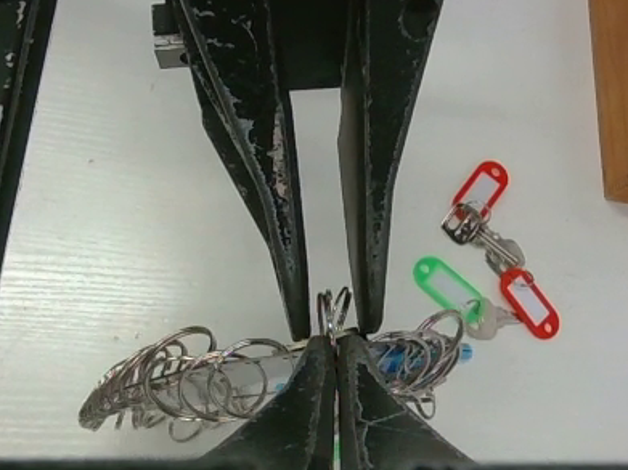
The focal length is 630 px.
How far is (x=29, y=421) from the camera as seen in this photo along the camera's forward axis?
294mm

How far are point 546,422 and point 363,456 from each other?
309 millimetres

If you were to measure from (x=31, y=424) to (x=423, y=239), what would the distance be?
0.229m

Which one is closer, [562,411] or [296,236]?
[296,236]

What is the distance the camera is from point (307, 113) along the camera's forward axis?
386 millimetres

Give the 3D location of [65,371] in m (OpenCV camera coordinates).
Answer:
(-0.120, 0.066, 0.305)

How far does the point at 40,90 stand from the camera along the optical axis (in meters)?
0.356

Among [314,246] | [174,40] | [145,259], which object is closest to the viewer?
[174,40]

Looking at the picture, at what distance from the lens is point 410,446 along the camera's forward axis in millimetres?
80

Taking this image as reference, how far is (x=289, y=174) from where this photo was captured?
0.478 feet

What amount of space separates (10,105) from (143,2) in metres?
0.102

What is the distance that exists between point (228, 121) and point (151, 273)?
20.7 cm

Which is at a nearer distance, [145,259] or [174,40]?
[174,40]

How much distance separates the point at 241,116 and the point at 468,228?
0.863 ft

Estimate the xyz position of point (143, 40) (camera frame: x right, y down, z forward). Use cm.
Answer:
(-10.0, -11.4, 38.1)

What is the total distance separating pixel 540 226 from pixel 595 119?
10.2cm

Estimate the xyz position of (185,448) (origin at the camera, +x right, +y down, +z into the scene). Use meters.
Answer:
(-0.063, 0.104, 0.303)

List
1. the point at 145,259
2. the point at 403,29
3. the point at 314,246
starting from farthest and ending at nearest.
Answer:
the point at 314,246 → the point at 145,259 → the point at 403,29

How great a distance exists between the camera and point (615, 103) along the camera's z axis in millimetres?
418

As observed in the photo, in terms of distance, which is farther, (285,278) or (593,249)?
(593,249)

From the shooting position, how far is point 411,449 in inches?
3.12

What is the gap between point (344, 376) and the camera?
0.113 metres

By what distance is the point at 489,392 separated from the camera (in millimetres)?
345
